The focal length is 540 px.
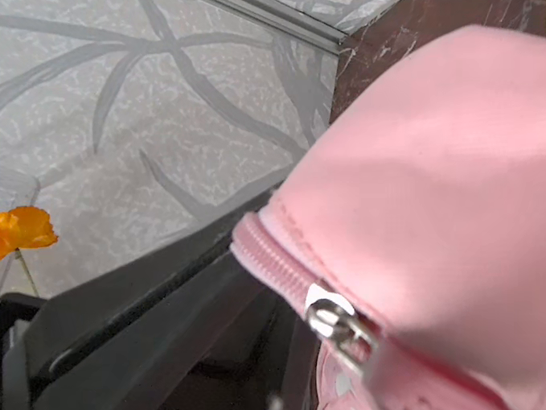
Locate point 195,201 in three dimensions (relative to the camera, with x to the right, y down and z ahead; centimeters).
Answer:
(-9.0, -0.8, 75.5)

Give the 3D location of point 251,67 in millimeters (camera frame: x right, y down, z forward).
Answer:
(-27, -185, 797)

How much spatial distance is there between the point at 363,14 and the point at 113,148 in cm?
37.1

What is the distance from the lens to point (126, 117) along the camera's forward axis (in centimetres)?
73.4

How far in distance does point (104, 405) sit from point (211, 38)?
69.5 centimetres

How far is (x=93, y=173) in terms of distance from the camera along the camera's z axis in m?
0.717

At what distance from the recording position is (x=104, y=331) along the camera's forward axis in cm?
15.0

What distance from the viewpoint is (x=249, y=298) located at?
0.141 metres

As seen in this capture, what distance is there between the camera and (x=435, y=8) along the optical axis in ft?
1.894

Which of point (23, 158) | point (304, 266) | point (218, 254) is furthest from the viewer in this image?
point (23, 158)

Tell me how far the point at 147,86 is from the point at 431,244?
69.7 cm

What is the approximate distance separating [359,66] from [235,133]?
0.629 feet

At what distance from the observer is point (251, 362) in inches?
6.62

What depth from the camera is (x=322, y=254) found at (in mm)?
107

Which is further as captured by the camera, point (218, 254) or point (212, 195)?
point (212, 195)

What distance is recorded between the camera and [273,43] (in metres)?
0.811

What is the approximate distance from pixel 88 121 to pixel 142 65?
3.58 inches

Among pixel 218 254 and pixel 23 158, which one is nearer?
pixel 218 254

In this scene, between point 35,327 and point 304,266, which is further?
point 35,327

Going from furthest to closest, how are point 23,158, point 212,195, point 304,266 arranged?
point 212,195, point 23,158, point 304,266

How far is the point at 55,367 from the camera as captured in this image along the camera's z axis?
15.2cm

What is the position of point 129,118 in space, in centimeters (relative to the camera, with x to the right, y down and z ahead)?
(-16.8, -10.4, 73.5)

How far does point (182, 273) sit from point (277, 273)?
0.034 meters
